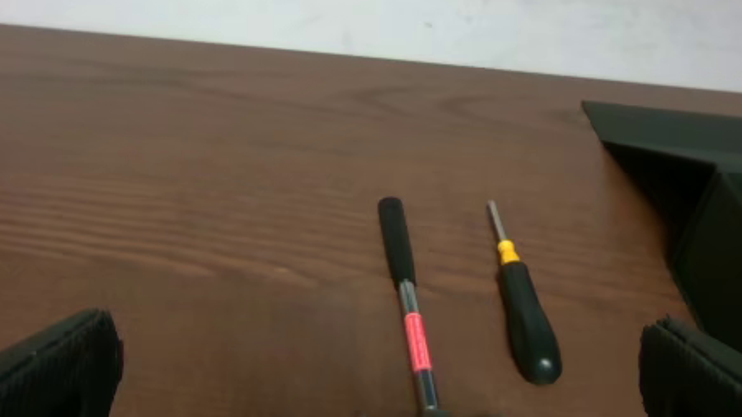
Question: With 60 mm more along my pointing direction, would I still be short of the screwdriver?
Answer: yes

Question: Must the jaws be moved left so they line up with the screwdriver?
Answer: no

